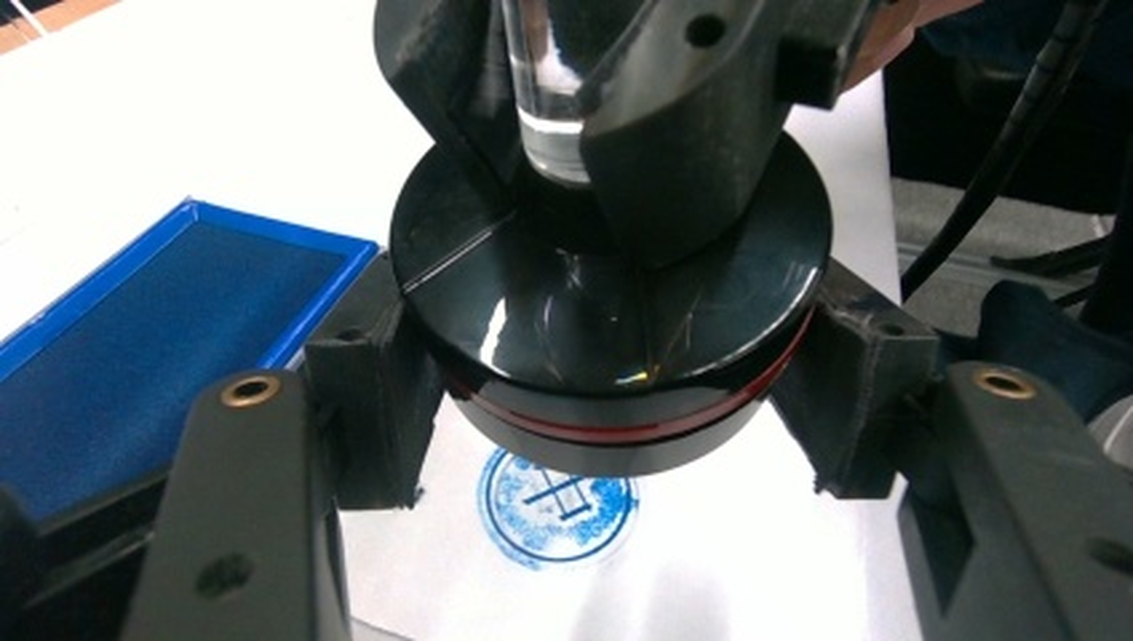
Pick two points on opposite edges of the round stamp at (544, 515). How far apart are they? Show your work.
Actual size ~ 4.0 cm
Opposite edges: (478, 500), (624, 534)
Apparent size = sqrt((624 - 478)**2 + (534 - 500)**2) = 150 px
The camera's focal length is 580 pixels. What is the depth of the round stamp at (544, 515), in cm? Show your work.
Distance = focal length * actual size / apparent size = 580 * 4.0 / 150 = 15.5 cm
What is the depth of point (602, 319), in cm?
7.8
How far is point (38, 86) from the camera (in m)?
0.322
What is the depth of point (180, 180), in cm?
26.1
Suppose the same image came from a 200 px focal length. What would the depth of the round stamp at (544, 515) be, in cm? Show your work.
Distance = focal length * actual size / apparent size = 200 * 4.0 / 150 = 5.3 cm
